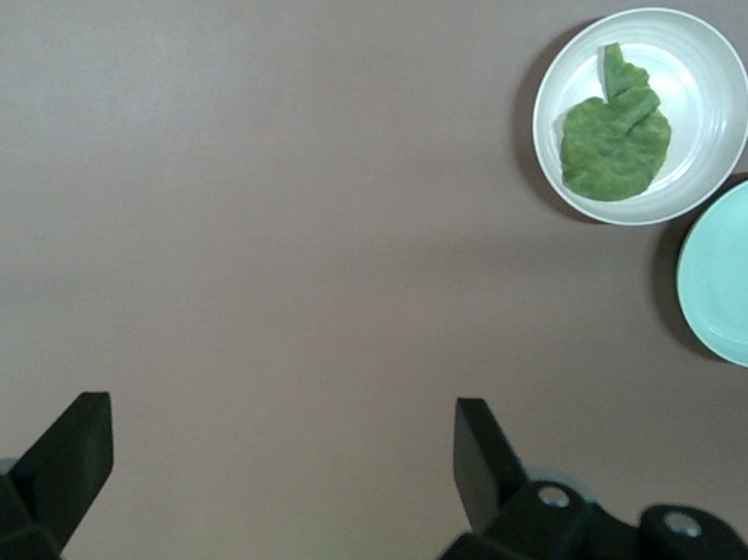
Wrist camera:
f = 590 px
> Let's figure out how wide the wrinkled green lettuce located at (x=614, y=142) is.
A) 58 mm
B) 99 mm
B) 99 mm
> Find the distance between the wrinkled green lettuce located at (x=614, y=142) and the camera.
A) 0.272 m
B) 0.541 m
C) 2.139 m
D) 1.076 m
B) 0.541 m
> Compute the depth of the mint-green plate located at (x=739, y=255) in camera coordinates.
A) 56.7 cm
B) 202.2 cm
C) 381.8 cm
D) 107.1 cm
A) 56.7 cm
